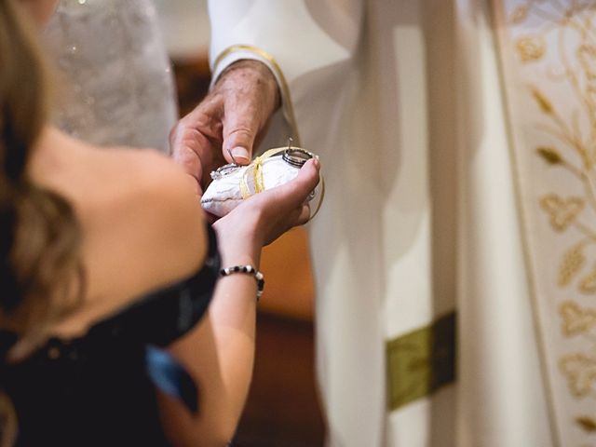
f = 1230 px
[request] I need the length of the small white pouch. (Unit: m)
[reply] My estimate is 0.14 metres.
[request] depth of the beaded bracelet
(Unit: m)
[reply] The beaded bracelet sits about 1.32 metres away.
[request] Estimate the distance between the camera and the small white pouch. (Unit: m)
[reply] Approximately 1.44 metres.
